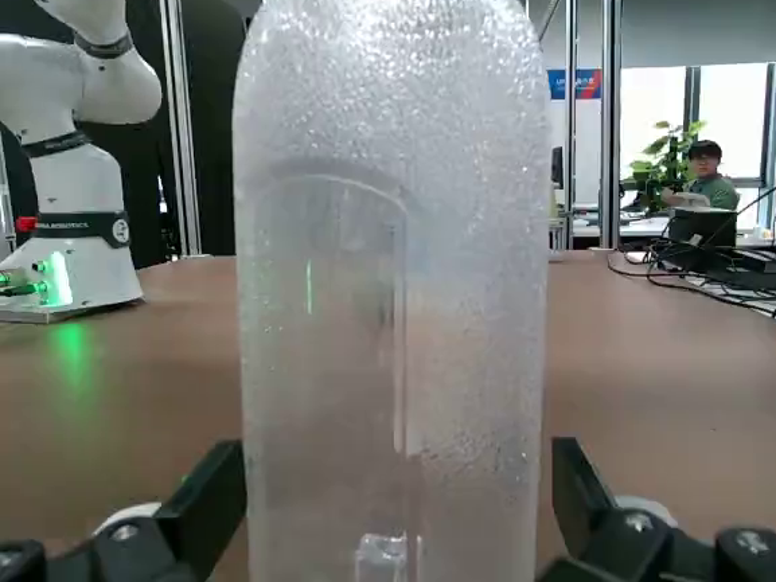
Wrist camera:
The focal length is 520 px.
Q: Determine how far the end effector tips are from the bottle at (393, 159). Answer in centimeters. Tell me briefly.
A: About 8.8 cm from the bottle.
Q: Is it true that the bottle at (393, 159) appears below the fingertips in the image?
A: No.
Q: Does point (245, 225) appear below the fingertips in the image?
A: No.
